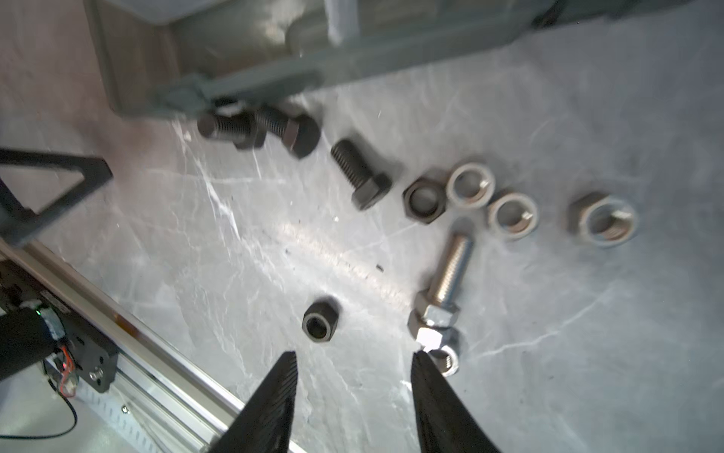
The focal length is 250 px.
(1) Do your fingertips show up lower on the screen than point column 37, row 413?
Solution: No.
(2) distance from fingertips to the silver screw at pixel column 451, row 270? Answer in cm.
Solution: About 8.1 cm.
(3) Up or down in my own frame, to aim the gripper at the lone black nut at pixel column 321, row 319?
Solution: Down.
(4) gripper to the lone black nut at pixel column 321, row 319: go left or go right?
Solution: Left.
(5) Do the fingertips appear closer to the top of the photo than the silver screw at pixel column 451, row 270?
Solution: No.
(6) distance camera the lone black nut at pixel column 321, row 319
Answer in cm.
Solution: About 18.4 cm.
